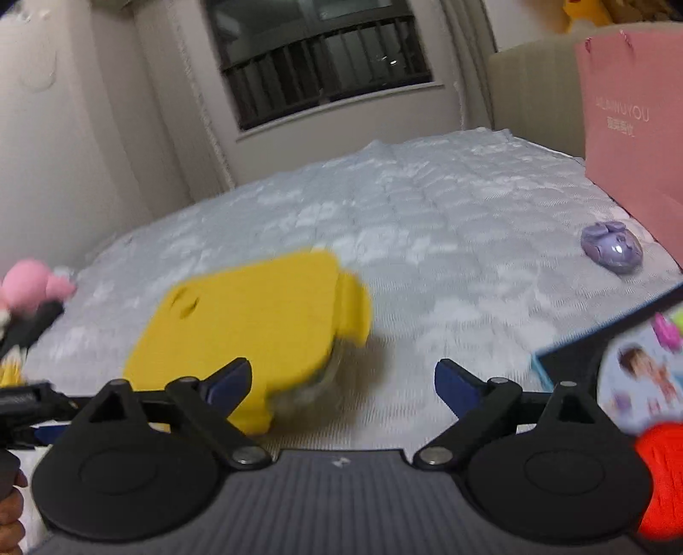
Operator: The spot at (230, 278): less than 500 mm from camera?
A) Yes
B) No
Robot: A
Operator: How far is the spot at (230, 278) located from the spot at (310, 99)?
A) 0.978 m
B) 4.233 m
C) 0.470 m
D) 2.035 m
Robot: D
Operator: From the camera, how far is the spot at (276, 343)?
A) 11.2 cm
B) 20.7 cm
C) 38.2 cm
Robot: B
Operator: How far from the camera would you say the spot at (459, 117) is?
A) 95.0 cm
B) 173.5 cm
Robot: B
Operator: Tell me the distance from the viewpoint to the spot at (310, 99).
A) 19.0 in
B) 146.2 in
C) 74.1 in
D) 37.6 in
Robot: C
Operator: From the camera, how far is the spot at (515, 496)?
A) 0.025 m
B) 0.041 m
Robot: B
